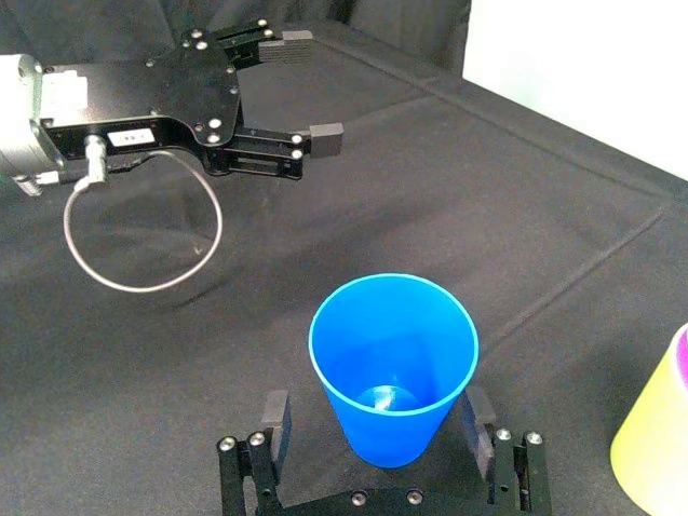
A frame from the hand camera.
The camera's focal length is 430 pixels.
- Report the depth value at the point at column 91, row 102. Roughly is fine.
- That's 22 centimetres.
- What's the distance to the point at column 204, row 266 from the camera position? Roughly is fine.
- Approximately 31 centimetres.
- The point at column 79, row 496 — depth? Roughly is fine.
- Estimated at 20 centimetres.
- Give me the range from the camera to the point at column 199, row 318. Roughly is fine.
- Approximately 28 centimetres.
- Depth check: is the point at column 607, row 256 in front of the point at column 557, row 338 from the camera's point of view? Answer yes or no.
- no
- Say how far the point at column 204, row 266 is from the point at column 199, row 318. Roughly is fine.
- Straight line: 5 centimetres.
- How far from the point at column 79, row 496 is the point at column 91, row 102? Roughly is fine.
- Just about 20 centimetres.
- Is the point at column 129, row 136 out past 30 centimetres from the camera? Answer yes or no.
- no
